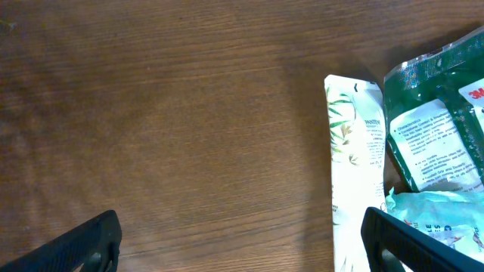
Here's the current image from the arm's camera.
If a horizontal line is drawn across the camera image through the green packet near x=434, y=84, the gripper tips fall below it.
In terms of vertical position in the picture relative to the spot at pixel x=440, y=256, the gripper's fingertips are further up.
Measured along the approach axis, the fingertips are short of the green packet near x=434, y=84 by 5.9 inches.
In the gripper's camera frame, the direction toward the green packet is up.
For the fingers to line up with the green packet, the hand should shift 6.9 inches to the right.
